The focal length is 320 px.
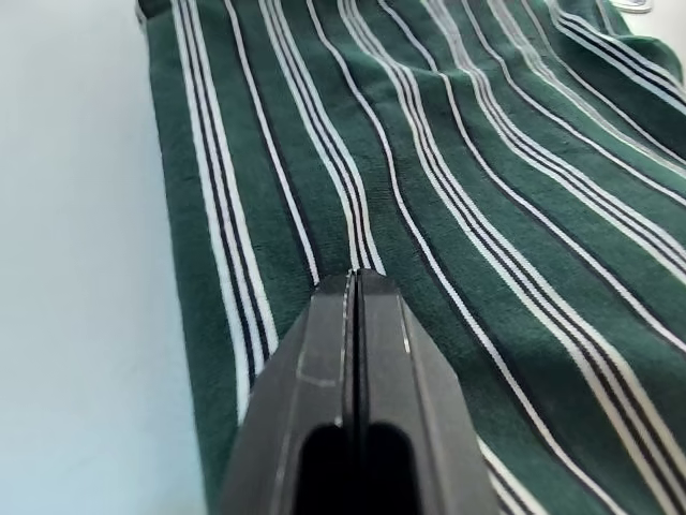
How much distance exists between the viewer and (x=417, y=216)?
0.387 ft

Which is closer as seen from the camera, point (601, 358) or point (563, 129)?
point (601, 358)

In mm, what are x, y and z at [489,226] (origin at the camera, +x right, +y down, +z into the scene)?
(51, -16, 116)

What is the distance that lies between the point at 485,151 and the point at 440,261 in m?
0.063

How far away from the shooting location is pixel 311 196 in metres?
0.120

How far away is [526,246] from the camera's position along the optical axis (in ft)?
0.366

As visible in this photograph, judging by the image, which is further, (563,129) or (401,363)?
(563,129)

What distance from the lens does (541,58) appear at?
17.7 cm

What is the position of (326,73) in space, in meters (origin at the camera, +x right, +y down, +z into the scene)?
(-0.010, -0.094, 0.156)

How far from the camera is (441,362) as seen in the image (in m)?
0.062

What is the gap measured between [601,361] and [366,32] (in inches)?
7.23

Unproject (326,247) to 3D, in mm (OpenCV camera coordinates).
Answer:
(-7, -8, 108)

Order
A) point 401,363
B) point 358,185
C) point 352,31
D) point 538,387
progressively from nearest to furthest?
point 401,363 → point 538,387 → point 358,185 → point 352,31

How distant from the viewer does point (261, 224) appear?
0.374 feet

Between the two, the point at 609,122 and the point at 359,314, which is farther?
the point at 609,122

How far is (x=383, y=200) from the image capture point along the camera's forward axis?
0.121m

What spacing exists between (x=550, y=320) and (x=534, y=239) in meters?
0.031

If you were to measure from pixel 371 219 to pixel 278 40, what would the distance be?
0.120 metres

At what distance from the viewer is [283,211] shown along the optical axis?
11.6 centimetres

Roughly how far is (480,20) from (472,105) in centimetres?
7.3

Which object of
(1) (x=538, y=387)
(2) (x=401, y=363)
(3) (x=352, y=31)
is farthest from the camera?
(3) (x=352, y=31)

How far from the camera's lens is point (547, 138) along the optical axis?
0.473 ft

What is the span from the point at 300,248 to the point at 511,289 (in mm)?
69
